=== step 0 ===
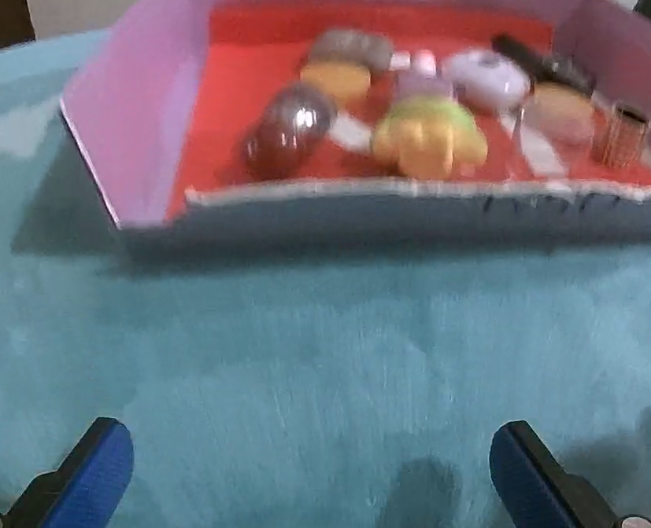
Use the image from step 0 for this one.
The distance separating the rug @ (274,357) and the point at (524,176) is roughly 15.0 cm.
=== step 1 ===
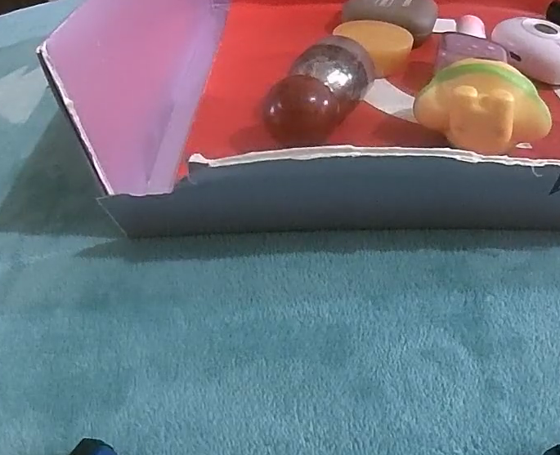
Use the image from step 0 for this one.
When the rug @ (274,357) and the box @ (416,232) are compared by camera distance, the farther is the box.
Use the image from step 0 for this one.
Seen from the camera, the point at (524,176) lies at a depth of 21.9 cm.
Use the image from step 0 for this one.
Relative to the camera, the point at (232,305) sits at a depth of 16.1 cm.
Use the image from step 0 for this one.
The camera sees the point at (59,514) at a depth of 6.9 cm.
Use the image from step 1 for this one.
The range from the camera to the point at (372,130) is 19.0 cm.
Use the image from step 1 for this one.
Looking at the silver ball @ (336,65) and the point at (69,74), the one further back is the silver ball @ (336,65).
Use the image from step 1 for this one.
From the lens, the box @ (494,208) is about 13.8 cm away.
